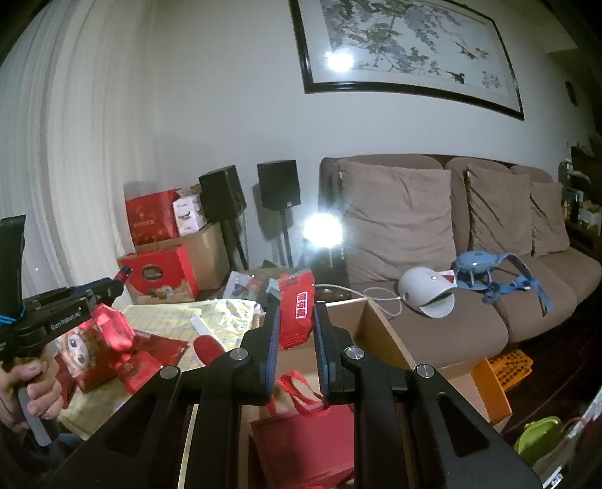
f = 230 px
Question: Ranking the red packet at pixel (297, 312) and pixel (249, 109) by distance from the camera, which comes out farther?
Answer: pixel (249, 109)

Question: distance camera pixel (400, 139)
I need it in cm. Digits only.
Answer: 106.4

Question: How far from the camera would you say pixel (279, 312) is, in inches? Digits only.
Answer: 4.7

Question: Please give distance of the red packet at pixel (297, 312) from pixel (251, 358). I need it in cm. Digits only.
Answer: 4.5

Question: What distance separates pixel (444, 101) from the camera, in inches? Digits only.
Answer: 37.2

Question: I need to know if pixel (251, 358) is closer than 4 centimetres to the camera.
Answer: no

